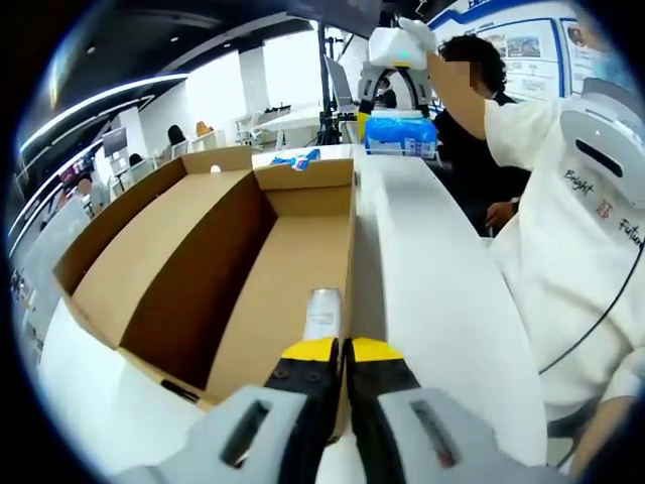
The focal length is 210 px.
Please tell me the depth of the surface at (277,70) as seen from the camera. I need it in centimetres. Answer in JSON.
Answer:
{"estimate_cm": 327.3}
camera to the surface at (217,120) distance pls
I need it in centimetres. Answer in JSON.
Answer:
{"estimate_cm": 380.7}
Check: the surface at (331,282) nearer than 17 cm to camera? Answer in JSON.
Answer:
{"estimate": false}
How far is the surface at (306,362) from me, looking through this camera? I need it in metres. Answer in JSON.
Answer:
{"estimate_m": 0.084}
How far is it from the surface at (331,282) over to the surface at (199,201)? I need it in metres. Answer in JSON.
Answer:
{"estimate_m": 0.187}
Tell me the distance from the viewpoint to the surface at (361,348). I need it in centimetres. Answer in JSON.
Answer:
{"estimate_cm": 9.8}
